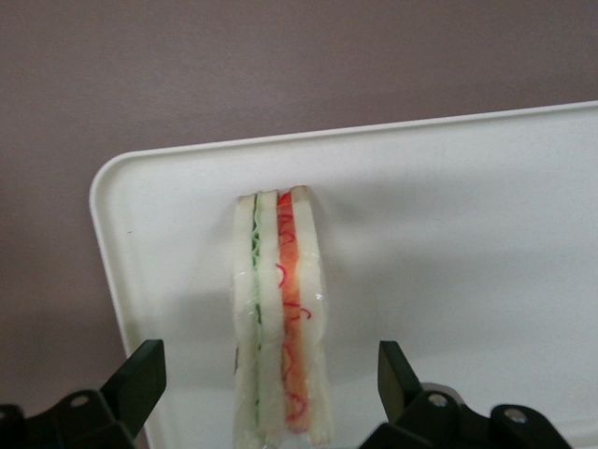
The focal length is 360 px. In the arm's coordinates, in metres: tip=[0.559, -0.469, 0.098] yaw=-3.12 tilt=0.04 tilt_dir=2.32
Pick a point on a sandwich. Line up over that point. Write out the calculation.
Sandwich: pixel (279, 318)
Spot straight below the gripper: (276, 321)
Error right in the picture: about 0.001 m
Error up in the picture: about 0.000 m
Picture right, in the arm's axes = (cos(yaw), sin(yaw)) = (cos(-3.12), sin(-3.12)) = (-1.000, -0.022)
Picture up, in the arm's axes = (-sin(yaw), cos(yaw)) = (0.022, -1.000)
Move = error right * picture right + error up * picture up = 0.001 * (-1.000, -0.022) + 0.000 * (0.022, -1.000) = (-0.001, 0.000) m
Target = tip + move = (0.559, -0.469) + (-0.001, 0.000) = (0.558, -0.469) m
Length of the move = sqrt((-0.001)^2 + 0.000^2) = 0.001 m
Lined up before moving (within 0.02 m)? 0.001 < 0.02, so yes
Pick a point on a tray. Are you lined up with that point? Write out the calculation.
Tray: pixel (448, 234)
Spot straight below the gripper: (276, 321)
Error right in the picture: about 0.119 m
Error up in the picture: about 0.028 m
Picture right, in the arm's axes = (cos(yaw), sin(yaw)) = (cos(-3.12), sin(-3.12)) = (-1.000, -0.022)
Picture up, in the arm's axes = (-sin(yaw), cos(yaw)) = (0.022, -1.000)
Move = error right * picture right + error up * picture up = 0.119 * (-1.000, -0.022) + 0.028 * (0.022, -1.000) = (-0.118, -0.031) m
Target = tip + move = (0.559, -0.469) + (-0.118, -0.031) = (0.441, -0.500) m
Length of the move = sqrt((-0.118)^2 + (-0.031)^2) = 0.122 m
Lined up (within 0.02 m)? 0.122 >= 0.02, so no
